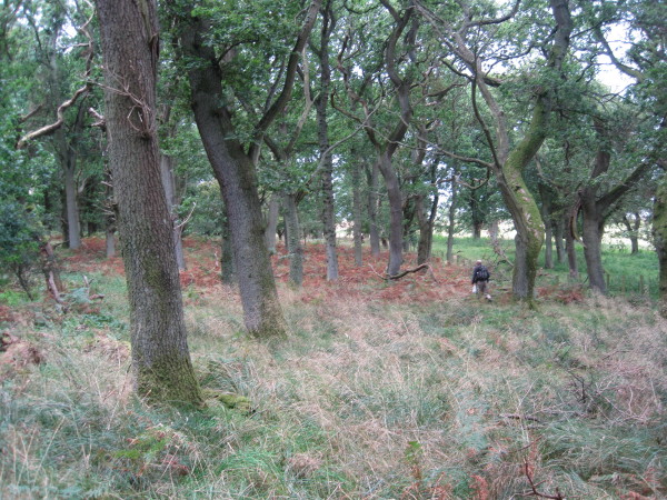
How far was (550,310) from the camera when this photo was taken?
12.1m

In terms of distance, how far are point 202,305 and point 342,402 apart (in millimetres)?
8647

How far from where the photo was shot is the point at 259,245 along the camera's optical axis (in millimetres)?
8688

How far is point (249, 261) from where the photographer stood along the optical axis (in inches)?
342

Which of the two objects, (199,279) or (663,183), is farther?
(199,279)

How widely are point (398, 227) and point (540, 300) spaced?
19.4 feet

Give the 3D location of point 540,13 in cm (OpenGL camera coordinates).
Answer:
(624, 710, -1441)

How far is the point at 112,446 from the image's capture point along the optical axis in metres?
3.56

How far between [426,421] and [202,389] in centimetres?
254

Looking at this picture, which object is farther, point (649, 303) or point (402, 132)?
point (402, 132)

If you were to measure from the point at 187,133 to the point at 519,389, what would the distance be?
867cm

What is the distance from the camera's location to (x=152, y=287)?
472cm

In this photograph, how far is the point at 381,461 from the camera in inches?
144

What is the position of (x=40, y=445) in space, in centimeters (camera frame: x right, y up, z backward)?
(-199, -132, -325)

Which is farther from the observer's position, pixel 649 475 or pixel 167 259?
pixel 167 259

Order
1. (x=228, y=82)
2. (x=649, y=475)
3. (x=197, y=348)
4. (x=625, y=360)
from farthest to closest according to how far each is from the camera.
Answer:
(x=228, y=82), (x=197, y=348), (x=625, y=360), (x=649, y=475)

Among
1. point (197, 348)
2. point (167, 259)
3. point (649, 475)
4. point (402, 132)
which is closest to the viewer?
point (649, 475)

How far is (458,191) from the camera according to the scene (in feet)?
94.1

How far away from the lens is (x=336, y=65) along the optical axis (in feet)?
51.9

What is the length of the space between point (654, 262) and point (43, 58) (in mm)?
37759

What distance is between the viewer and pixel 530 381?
5.24 metres

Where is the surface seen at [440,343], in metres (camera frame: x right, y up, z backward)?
(1.62, -1.42, -7.23)

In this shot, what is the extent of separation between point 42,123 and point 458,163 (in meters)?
20.0
